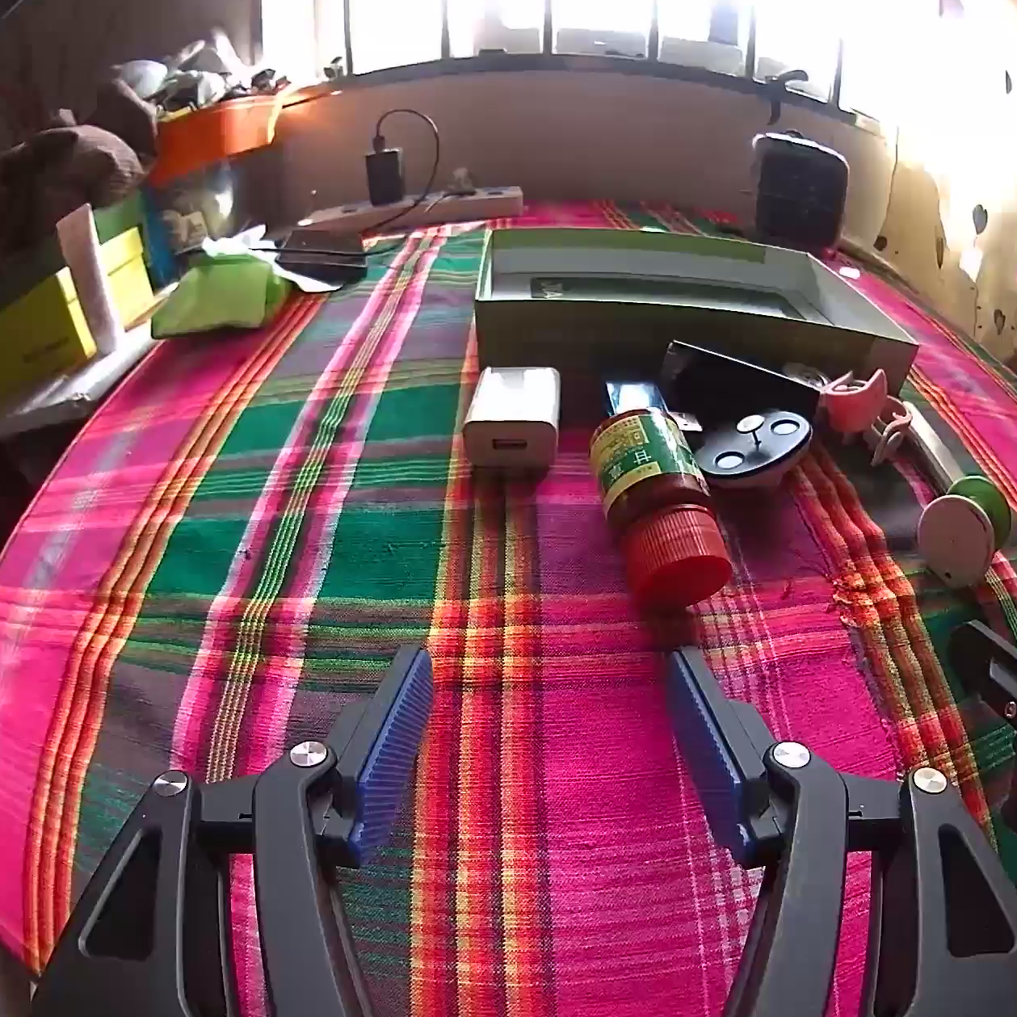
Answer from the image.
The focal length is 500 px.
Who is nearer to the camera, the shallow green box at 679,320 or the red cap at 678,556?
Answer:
the red cap
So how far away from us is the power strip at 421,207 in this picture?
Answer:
around 44.5 cm
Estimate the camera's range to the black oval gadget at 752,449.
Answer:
around 16.3 cm
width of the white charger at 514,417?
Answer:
around 3.2 cm
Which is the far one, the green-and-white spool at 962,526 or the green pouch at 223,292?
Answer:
the green pouch
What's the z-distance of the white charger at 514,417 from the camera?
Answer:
around 16.6 cm
